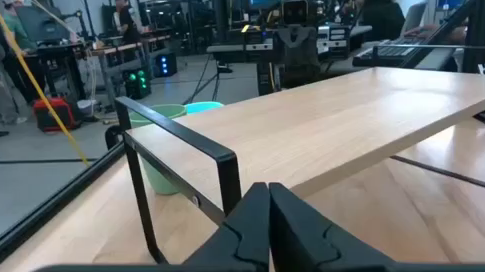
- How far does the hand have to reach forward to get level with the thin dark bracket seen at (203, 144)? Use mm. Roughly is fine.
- 61 millimeters
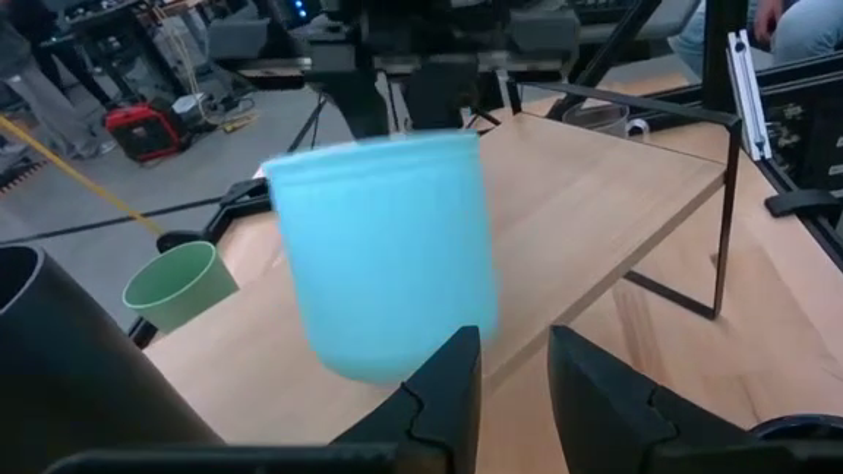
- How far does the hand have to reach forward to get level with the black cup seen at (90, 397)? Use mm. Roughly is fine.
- 25 millimeters
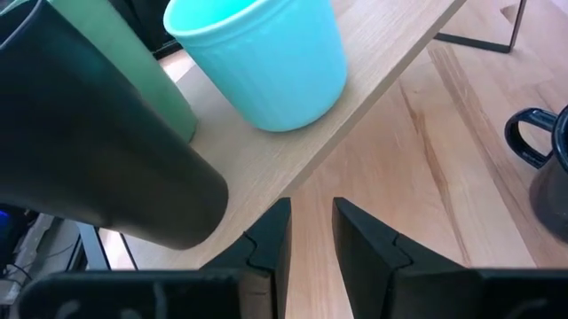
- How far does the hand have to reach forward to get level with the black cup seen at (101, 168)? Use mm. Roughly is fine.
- 14 millimeters
